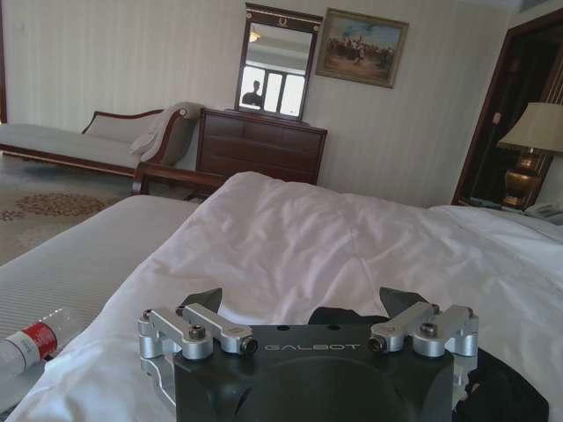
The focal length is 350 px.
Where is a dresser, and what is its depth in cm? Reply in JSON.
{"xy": [239, 141], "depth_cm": 311.9}
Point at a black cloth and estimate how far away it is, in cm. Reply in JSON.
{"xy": [501, 396], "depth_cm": 42.6}
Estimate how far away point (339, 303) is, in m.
0.659
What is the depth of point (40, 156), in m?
3.005
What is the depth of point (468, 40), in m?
3.290
